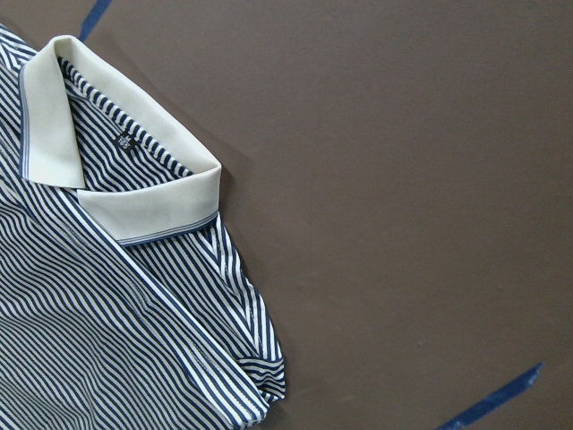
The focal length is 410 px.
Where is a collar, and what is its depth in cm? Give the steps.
Position in the image: (148, 214)
Edges: (20, 84), (201, 225)
Span in pixels = sqrt((201 - 20)^2 + (225 - 84)^2) = 229 px
Actual span ≈ 18.9 cm
Distance from the camera = focal length * actual span / span in pixels = 410 * 18.9 / 229 = 33.8 cm
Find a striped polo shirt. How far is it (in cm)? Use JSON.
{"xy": [136, 326], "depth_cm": 34.9}
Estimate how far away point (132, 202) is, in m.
0.33
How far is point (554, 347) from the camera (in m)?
0.27
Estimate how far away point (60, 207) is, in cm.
34.7
